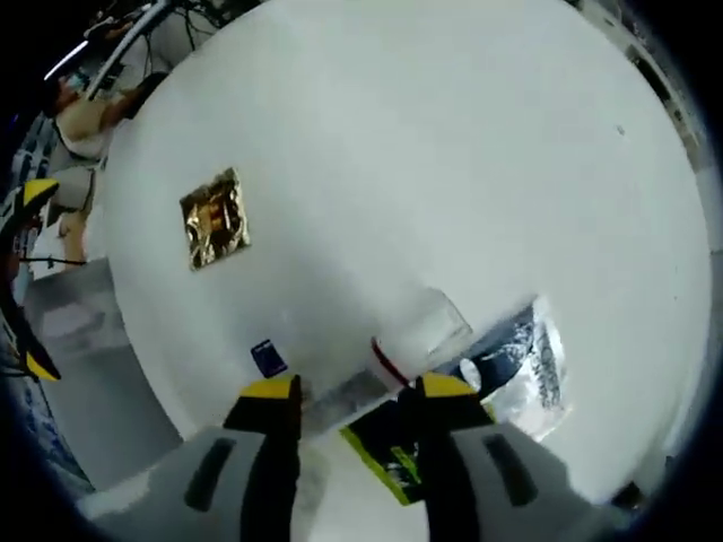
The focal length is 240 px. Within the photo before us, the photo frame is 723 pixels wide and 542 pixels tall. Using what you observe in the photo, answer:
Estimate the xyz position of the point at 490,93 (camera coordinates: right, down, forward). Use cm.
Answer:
(9.8, -13.2, 12.0)

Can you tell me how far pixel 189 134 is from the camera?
158 millimetres

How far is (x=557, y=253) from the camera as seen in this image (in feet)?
0.37

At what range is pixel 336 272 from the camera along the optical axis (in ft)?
0.44

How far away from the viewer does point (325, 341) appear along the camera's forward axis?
0.13 meters

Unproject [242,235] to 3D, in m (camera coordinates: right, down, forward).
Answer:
(-0.078, -0.023, 0.143)

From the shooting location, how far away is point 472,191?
0.12 m

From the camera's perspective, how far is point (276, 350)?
0.14 meters

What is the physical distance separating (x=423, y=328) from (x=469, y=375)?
0.138 ft

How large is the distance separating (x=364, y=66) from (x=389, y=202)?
122mm

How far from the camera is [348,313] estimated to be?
132mm

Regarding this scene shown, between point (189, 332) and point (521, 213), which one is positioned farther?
point (189, 332)

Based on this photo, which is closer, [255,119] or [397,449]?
[397,449]

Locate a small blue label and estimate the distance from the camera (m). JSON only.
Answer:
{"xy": [267, 357], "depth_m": 0.135}

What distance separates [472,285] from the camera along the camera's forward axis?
0.12 metres

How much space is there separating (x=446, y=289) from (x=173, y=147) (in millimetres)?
276

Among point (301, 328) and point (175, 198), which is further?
point (175, 198)

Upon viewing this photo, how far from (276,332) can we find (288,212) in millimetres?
75
